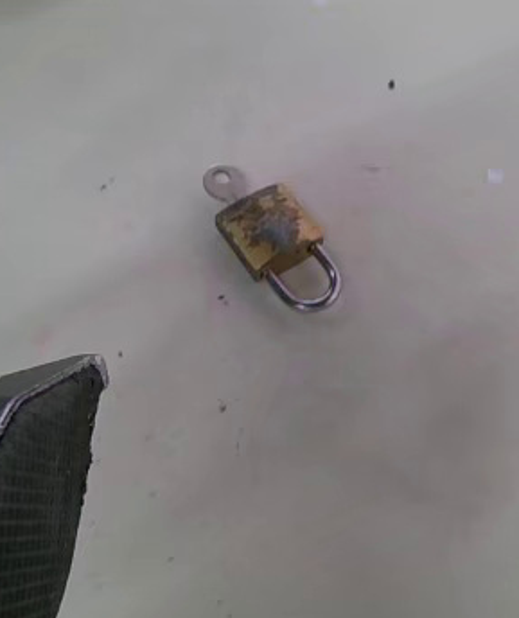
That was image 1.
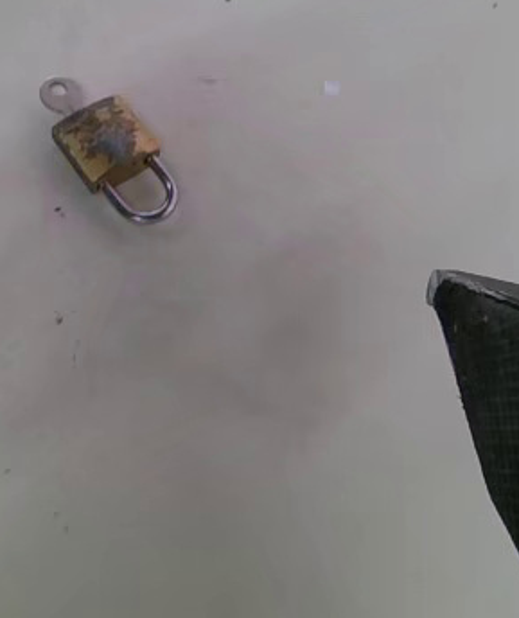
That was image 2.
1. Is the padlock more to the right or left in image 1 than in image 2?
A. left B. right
B
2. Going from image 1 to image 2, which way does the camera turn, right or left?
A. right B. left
A
